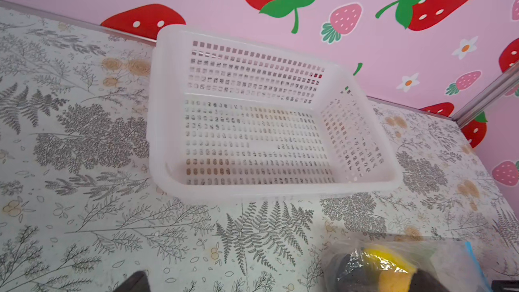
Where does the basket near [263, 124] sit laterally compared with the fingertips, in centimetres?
3.1 centimetres left
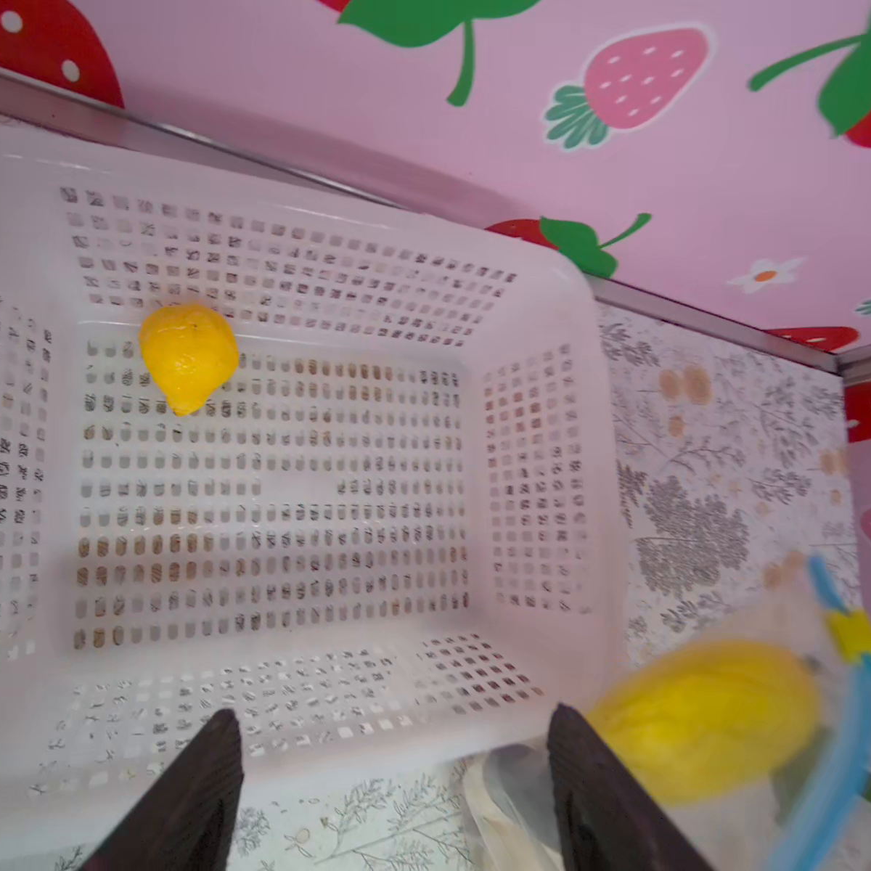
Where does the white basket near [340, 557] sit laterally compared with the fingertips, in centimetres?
3.8 centimetres left
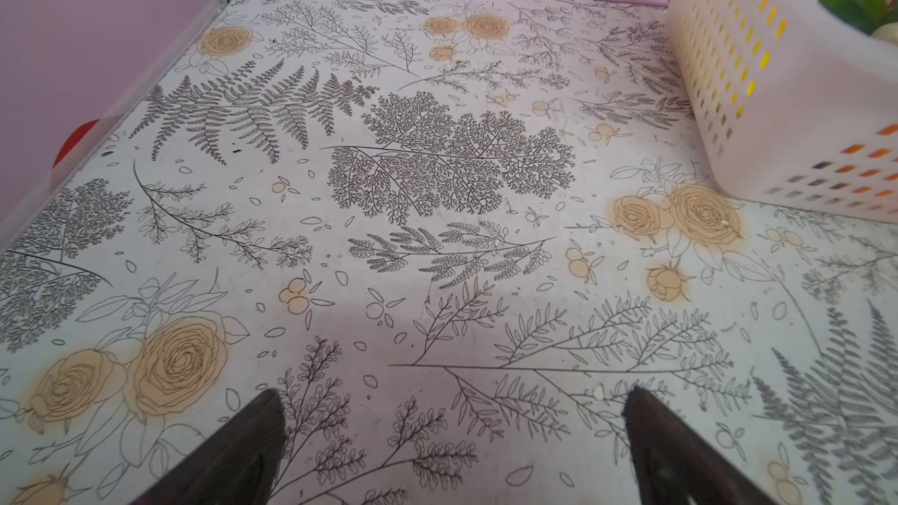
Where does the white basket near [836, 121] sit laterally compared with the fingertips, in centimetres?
16.7 centimetres right
